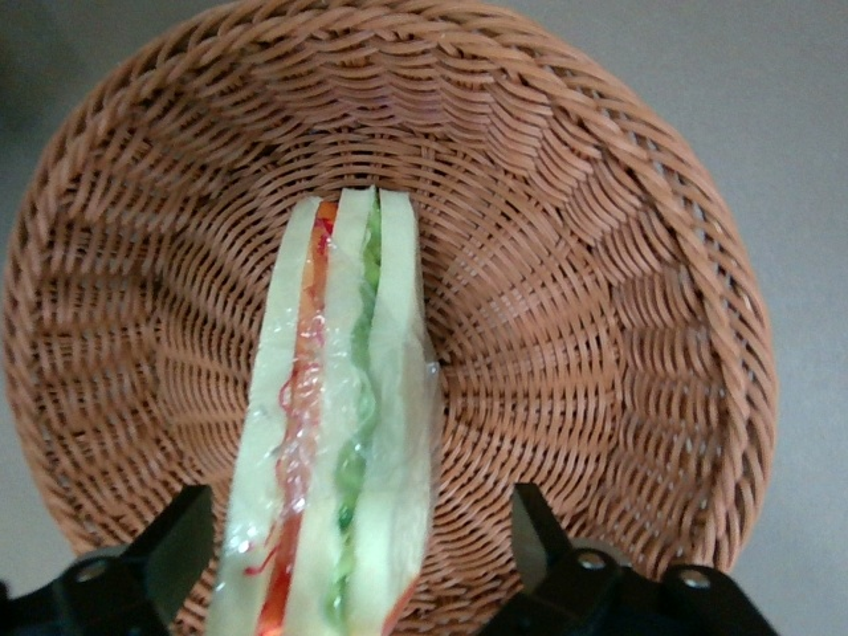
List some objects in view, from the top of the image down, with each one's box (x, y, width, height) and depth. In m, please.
1. brown wicker basket: [4, 0, 771, 635]; 0.205 m
2. wrapped sandwich: [207, 188, 232, 448]; 0.132 m

